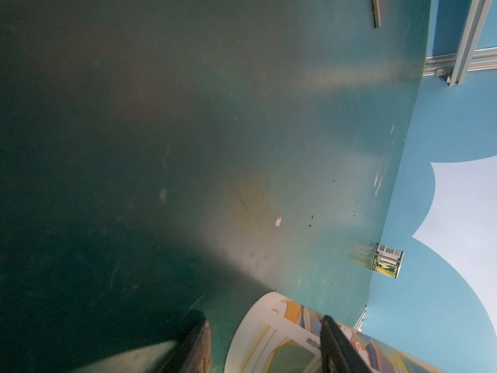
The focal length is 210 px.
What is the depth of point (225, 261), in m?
0.094
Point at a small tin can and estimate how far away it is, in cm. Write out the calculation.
Pixel: (388, 257)
Edge pixels: (382, 273), (391, 247)
Span in the image = √((391 − 382)² + (273 − 247)²) = 28 px
True span ≈ 6.2 cm
Depth = focal length × true span / span in the image = 210 × 6.2 / 28 = 46.5 cm
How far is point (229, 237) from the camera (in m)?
0.093
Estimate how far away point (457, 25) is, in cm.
43.0
